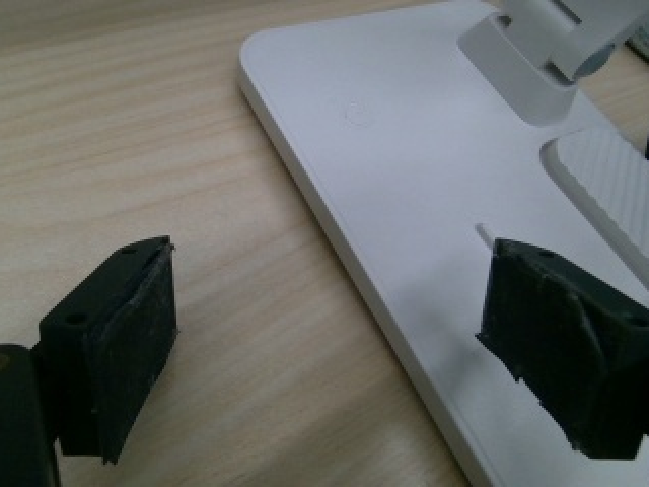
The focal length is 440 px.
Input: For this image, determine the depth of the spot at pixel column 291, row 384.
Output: Roughly 4.1 in
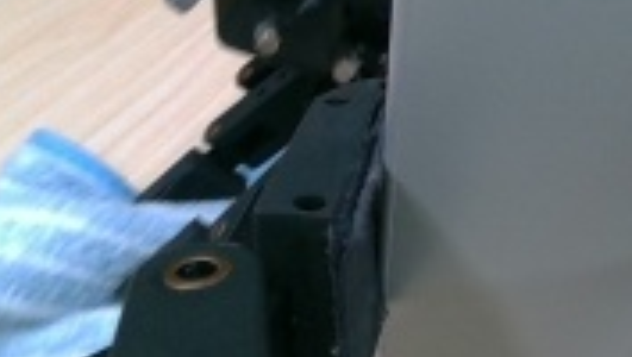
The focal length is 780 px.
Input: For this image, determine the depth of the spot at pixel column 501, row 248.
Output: Roughly 3.4 in
